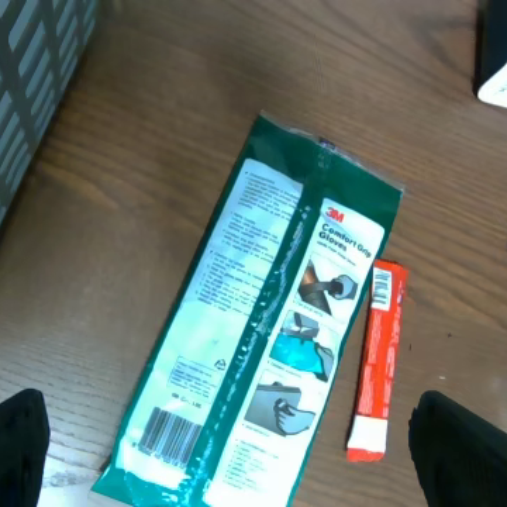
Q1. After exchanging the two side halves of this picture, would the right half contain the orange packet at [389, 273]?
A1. No

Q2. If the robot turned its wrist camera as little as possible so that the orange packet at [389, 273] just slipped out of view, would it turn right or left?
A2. Left

